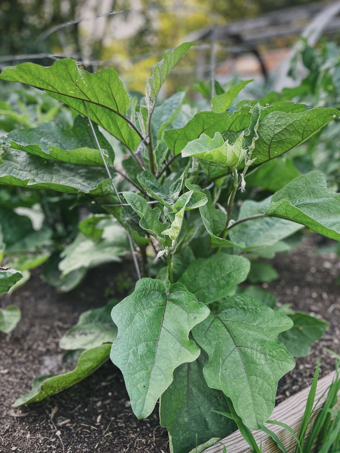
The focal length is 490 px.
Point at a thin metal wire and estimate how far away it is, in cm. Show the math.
Location: (117, 193)
Opposite edges: (83, 101), (141, 277)
Span in the image = sqrt((141 - 83)^2 + (277 - 101)^2) = 185 px
Physical span: about 32.0 cm
Depth = focal length * physical span / span in the image = 490 * 32.0 / 185 = 84.8 cm
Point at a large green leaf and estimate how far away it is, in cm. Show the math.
Location: (154, 339)
Opposite edges: (137, 417), (171, 285)
Span in the image = sqrt((171 - 137)^2 + (417 - 285)^2) = 136 px
Physical span: about 19.4 cm
Depth = focal length * physical span / span in the image = 490 * 19.4 / 136 = 69.9 cm
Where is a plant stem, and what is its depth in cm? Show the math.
Location: (231, 196)
Opposite edges: (225, 232), (236, 169)
Span in the image = sqrt((236 - 225)^2 + (232 - 169)^2) = 64 px
Physical span: about 9.8 cm
Depth = focal length * physical span / span in the image = 490 * 9.8 / 64 = 75.0 cm
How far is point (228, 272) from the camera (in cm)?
80.8
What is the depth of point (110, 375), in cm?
92.9
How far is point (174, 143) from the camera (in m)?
0.801
